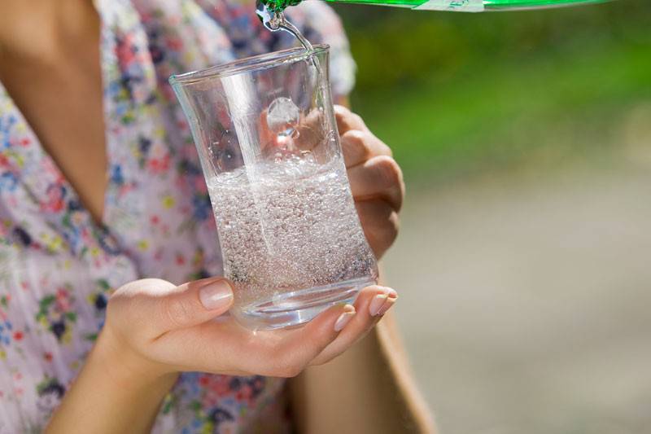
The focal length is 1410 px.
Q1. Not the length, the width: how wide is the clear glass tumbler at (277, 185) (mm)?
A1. 60 mm

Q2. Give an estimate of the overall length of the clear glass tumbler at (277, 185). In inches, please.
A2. 4.6 in

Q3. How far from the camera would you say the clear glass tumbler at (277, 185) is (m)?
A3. 0.613 m

